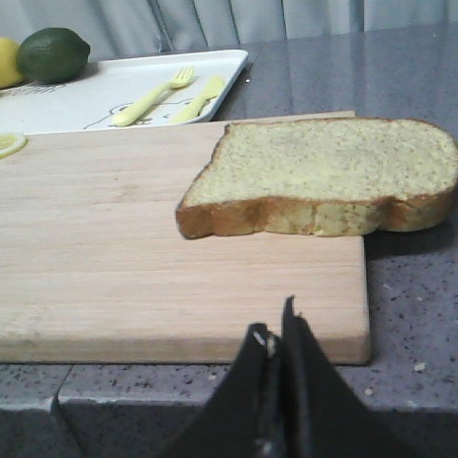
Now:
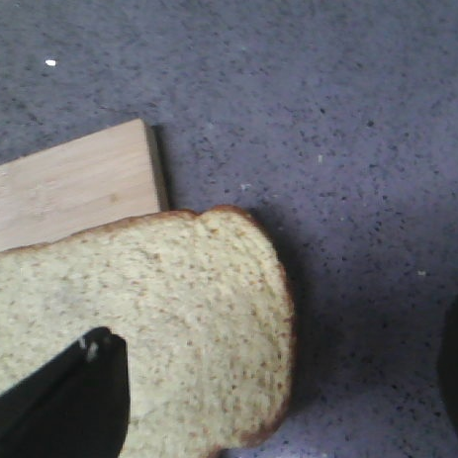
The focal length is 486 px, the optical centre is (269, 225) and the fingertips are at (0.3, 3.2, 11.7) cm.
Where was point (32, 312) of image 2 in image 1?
[259, 141]
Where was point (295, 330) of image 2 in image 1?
out of view
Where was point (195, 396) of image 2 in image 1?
[374, 176]
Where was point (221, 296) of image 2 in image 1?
[405, 147]
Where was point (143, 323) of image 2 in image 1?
[341, 149]
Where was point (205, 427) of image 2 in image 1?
[379, 188]
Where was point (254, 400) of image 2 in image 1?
[423, 184]
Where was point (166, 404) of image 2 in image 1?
[350, 176]
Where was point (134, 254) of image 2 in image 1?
[342, 128]
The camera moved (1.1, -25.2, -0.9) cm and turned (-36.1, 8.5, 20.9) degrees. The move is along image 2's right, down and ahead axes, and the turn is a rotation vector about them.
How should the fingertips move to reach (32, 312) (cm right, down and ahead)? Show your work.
In image 1: (259, 141)
Lens distortion: small
Without the rotation = (259, 141) rotated by (36.1, -8.5, -20.9) degrees = (50, -242)
Shift in y = -242 - 312 = -554 px
Pixels from centre = -242 - 225 = -467 px
Depth = (focal length * move down - pixels from centre * move ahead) / shift = (486 * (-25.2) - (-467) * (-0.9)) / (-554) = (-12247.2 - 420.3) / (-554) = -12667.5 / (-554) = 22.9 cm
Right of the camera = (x - centre x) * depth / focal length = (32 - 269) * 22.9 / 486 = -11.2 cm
Down from the camera = (y - centre y) * depth / focal length = (312 - 225) * 22.9 / 486 = 4.1 cm
Offset = (right, down, depth) - fingertips = (-11.2, 4.1, 22.9) - (0.3, 3.2, 11.7) = (-11.5, 0.9, 11.2) cm
Between the fingers? no
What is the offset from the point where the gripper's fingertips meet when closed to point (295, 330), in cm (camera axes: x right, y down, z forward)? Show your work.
In image 1: out of view, so can't triangulate
Estimated depth: about 20.6 cm
Right of the camera = (x - centre x) * depth / focal length = (295 - 269) * 20.6 / 486 = 1.1 cm
Down from the camera = (y - centre y) * depth / focal length = (330 - 225) * 20.6 / 486 = 4.5 cm
Offset = (right, down, depth) - fingertips = (1.1, 4.5, 20.6) - (0.3, 3.2, 11.7) = (0.8, 1.3, 8.9) cm
Between the fingers? no
